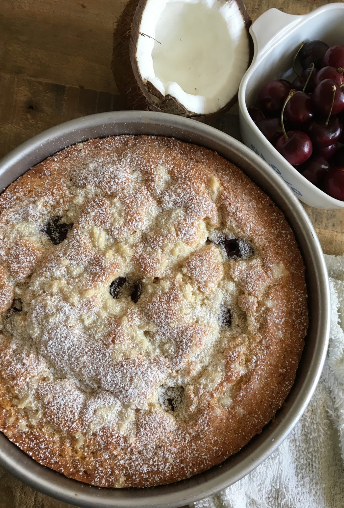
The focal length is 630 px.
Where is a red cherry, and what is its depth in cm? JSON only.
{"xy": [294, 147], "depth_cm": 38.8}
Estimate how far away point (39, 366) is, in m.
0.349
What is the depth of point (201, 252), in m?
0.359
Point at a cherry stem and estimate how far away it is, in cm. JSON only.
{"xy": [282, 113], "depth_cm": 39.2}
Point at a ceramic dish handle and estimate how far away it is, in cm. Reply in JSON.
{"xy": [270, 29], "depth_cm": 39.0}
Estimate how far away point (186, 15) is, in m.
0.409
